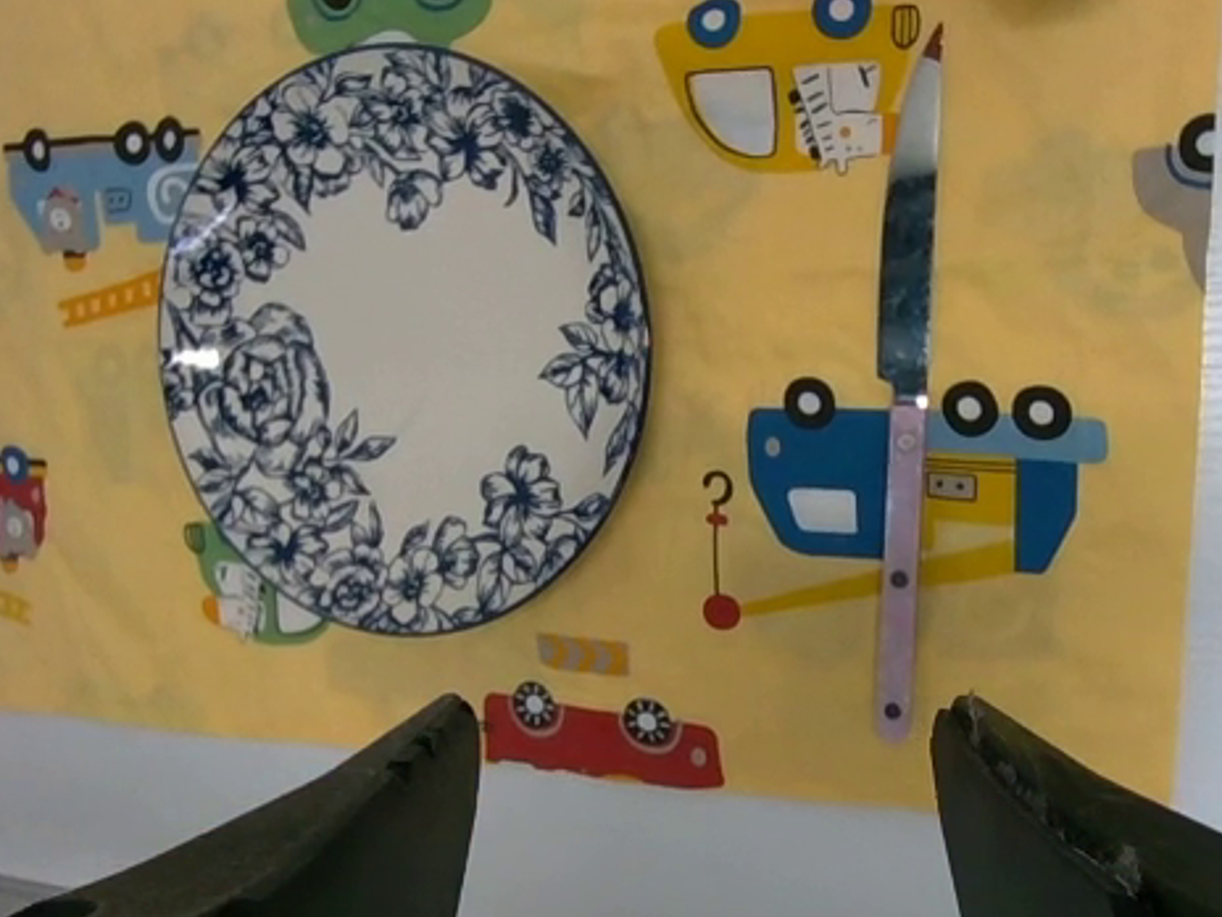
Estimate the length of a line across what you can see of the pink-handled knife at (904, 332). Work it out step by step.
Real span: about 22.0 cm
Edges: (888, 739), (915, 67)
Apparent span = sqrt((915 - 888)^2 + (739 - 67)^2) = 673 px
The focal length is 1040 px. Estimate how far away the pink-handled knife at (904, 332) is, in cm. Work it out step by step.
Depth = focal length * real span / apparent span = 1040 * 22.0 / 673 = 34.0 cm
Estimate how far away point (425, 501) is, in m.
0.401
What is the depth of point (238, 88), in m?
0.410
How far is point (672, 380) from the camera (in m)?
0.365
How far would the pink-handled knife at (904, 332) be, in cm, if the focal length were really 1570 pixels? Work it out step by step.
Depth = focal length * real span / apparent span = 1570 * 22.0 / 673 = 51.3 cm
